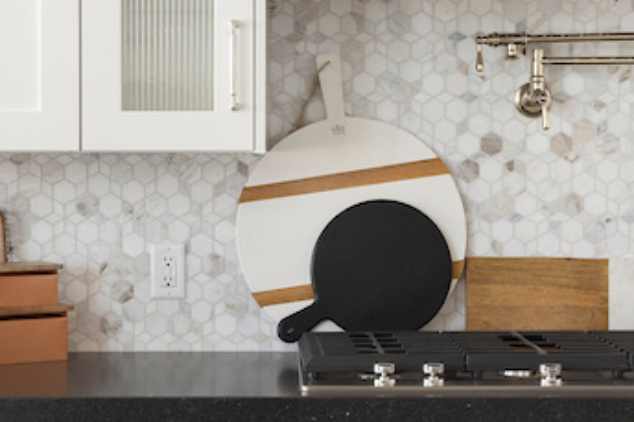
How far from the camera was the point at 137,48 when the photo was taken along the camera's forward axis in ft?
7.45

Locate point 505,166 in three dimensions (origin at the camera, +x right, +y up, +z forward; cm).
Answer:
(45, 11, 265)

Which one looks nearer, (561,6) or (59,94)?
(59,94)

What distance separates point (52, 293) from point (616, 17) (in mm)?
1482

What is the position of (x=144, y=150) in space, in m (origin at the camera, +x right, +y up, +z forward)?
(-0.36, 0.13, 2.27)

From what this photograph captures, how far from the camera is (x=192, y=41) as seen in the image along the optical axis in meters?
2.28

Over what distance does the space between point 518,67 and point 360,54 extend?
0.38 metres

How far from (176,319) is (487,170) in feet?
2.73

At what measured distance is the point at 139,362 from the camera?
248cm

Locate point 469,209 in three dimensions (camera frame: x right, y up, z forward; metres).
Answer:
(0.36, 0.00, 2.65)

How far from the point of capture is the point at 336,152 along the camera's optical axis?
2.61m

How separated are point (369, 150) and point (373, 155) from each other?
2 cm

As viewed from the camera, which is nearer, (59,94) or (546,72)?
(59,94)

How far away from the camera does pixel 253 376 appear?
2278mm

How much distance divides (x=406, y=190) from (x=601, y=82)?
54 centimetres

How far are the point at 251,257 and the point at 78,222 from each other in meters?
0.43

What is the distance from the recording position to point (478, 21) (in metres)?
2.64

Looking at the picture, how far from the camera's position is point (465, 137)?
2.65 meters

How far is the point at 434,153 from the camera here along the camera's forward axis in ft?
8.62

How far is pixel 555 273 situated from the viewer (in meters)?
2.65
